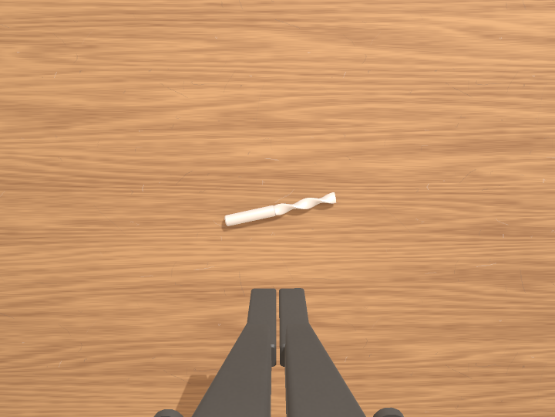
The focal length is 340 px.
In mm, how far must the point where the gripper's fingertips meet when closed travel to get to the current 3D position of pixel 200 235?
88

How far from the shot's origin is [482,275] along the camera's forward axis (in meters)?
0.196

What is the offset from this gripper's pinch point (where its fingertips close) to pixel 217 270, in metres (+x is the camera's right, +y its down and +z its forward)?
(-0.034, 0.005, 0.075)

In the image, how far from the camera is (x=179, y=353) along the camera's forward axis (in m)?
0.193

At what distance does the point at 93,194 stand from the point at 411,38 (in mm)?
198

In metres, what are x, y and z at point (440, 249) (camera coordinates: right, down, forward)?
(0.093, 0.023, 0.195)

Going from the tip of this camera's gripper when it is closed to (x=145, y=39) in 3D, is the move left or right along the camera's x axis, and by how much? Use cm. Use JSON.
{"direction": "left", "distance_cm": 7.3}

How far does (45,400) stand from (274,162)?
0.184 m

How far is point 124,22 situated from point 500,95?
21.5 centimetres

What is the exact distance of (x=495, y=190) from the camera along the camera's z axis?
0.640 feet

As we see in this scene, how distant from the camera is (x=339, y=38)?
0.631 feet

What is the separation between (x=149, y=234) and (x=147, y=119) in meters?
0.064

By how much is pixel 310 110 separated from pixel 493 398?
19.5cm

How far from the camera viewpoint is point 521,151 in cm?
19.5

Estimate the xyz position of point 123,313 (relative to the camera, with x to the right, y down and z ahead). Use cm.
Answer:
(-8.6, 5.9, 19.2)

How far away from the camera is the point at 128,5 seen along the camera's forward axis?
0.622 feet

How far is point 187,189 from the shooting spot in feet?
0.629

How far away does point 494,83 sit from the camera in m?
0.194

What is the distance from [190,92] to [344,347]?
0.168 metres

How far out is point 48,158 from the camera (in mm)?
190

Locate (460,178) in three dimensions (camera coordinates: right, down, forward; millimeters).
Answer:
(104, -17, 195)
